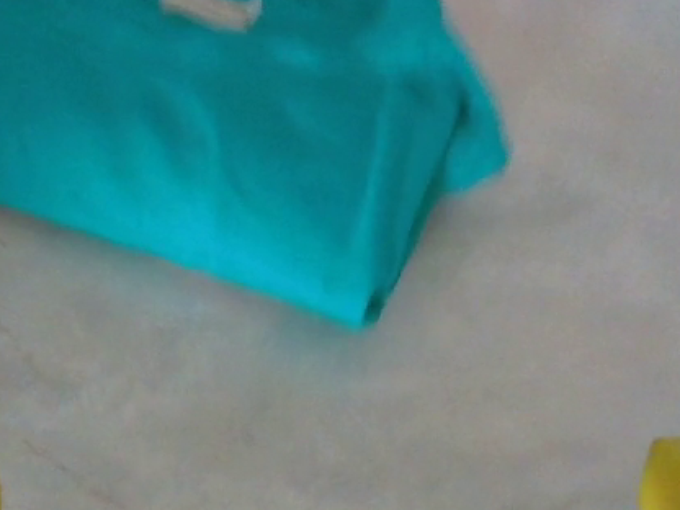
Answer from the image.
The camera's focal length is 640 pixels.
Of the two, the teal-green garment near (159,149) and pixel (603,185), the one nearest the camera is the teal-green garment near (159,149).
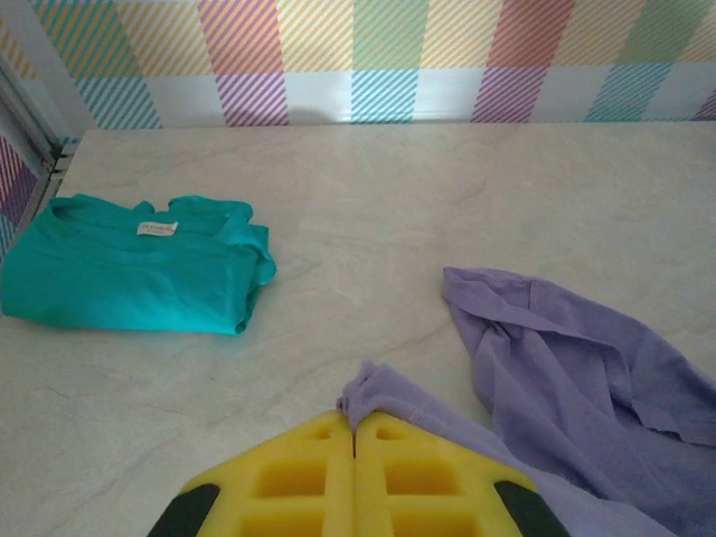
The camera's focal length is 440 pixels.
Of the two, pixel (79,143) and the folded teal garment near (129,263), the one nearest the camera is the folded teal garment near (129,263).
